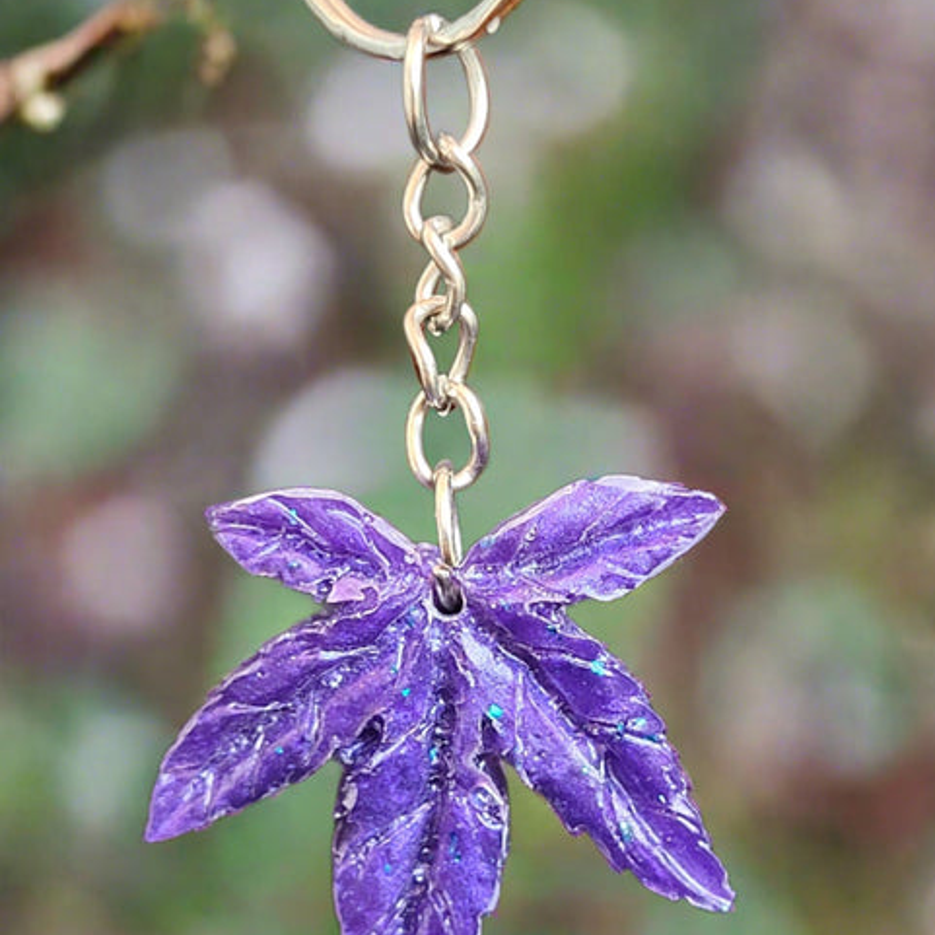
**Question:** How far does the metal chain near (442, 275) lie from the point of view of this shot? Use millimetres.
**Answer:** 157

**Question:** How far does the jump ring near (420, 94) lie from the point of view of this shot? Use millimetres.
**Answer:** 154

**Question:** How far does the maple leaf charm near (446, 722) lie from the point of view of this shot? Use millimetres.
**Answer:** 151

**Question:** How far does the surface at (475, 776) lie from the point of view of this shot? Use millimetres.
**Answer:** 150

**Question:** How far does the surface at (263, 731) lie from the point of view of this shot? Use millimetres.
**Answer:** 149

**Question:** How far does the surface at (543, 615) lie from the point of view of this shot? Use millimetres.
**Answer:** 150

